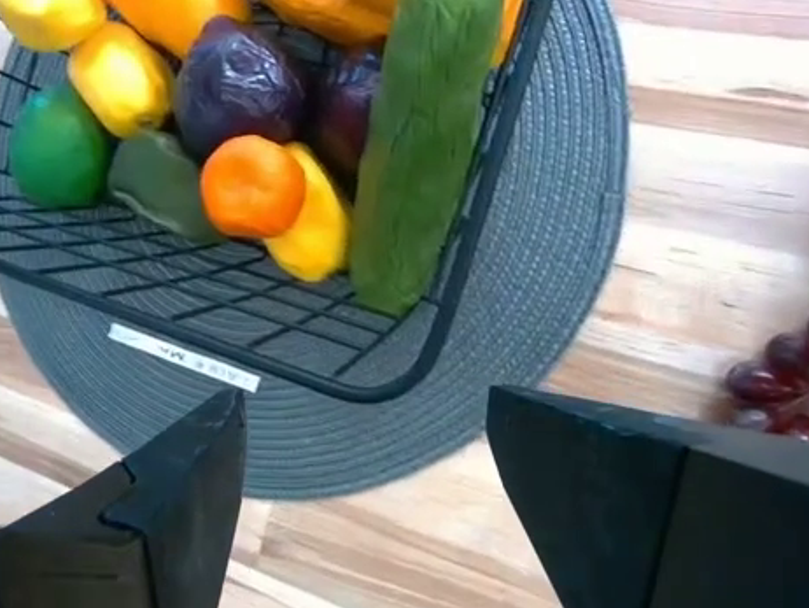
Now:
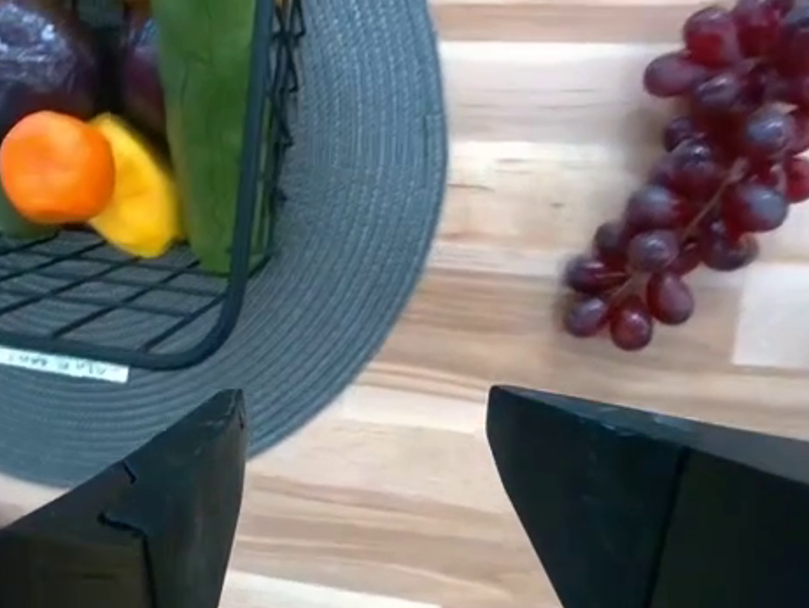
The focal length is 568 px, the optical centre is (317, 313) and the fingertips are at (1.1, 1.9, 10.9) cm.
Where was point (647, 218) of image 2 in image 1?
out of view
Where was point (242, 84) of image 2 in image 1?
[456, 143]
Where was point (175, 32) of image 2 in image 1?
[404, 84]
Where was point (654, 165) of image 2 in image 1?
out of view
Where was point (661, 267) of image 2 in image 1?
out of view
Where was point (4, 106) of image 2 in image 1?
[219, 123]
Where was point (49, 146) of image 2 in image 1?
[255, 167]
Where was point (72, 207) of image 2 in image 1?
[263, 226]
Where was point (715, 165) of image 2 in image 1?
out of view
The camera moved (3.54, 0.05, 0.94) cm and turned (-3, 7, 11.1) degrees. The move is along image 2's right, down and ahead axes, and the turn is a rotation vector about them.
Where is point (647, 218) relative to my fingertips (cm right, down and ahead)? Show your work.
In image 1: out of view, so can't triangulate
Depth by eye ≈ 22.0 cm
Right of the camera = (x - centre x) * depth / focal length = (647 - 317) * 22.0 / 568 = 12.8 cm
Down from the camera = (y - centre y) * depth / focal length = (218 - 313) * 22.0 / 568 = -3.7 cm
From the fingertips = (right, down, depth) - fingertips = (12.8, -3.7, 22.0) - (1.1, 1.9, 10.9) = (11.7, -5.6, 11.1) cm
Between the fingers? no
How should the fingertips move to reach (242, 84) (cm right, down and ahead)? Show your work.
In image 1: (456, 143)
Lens distortion: small
Without the rotation = (456, 143) rotated by (3, -7, -11.1) degrees = (349, 97)
Disparity in x = 349 - 242 = 107 px
Pixels from centre = 349 - 317 = 32 px
Depth = (focal length * move right - pixels from centre * move ahead) / disparity = (568 * 3.54 - 32 * 0.94) / 107 = (2010.72 - 30.08) / 107 = 1980.64 / 107 = 18.5 cm
Right of the camera = (x - centre x) * depth / focal length = (242 - 317) * 18.5 / 568 = -2.4 cm
Down from the camera = (y - centre y) * depth / focal length = (84 - 313) * 18.5 / 568 = -7.5 cm
From the fingertips = (right, down, depth) - fingertips = (-2.4, -7.5, 18.5) - (1.1, 1.9, 10.9) = (-3.5, -9.4, 7.6) cm
Between the fingers? no
